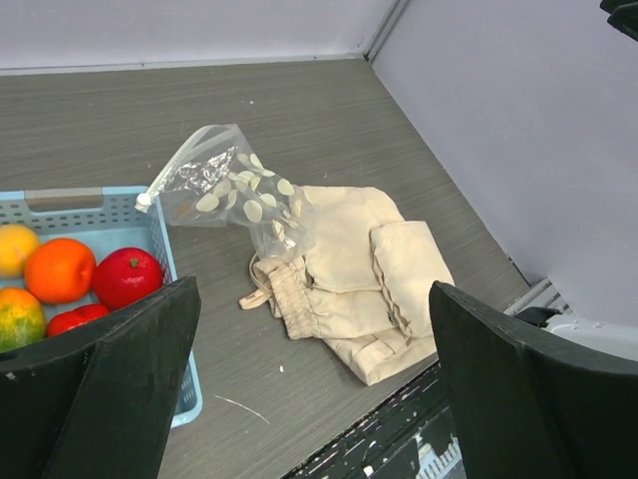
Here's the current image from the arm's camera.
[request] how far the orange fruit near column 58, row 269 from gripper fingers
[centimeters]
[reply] 40.6 centimeters
